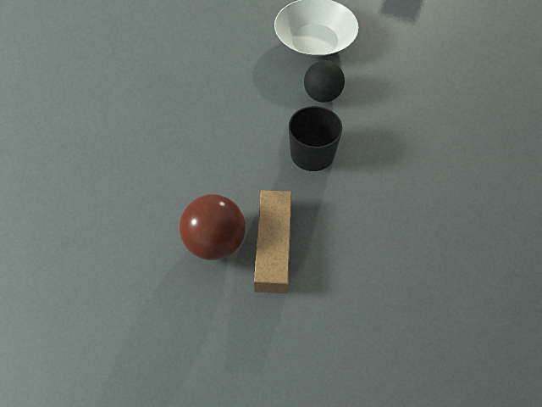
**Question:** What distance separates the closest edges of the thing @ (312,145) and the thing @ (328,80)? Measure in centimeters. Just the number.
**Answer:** 3.3

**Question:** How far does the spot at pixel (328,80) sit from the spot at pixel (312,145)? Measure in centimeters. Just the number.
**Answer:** 6.8

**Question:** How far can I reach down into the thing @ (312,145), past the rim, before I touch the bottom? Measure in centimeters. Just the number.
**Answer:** 3.9

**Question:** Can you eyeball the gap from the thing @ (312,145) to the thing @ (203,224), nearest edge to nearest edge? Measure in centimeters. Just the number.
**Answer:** 8.3

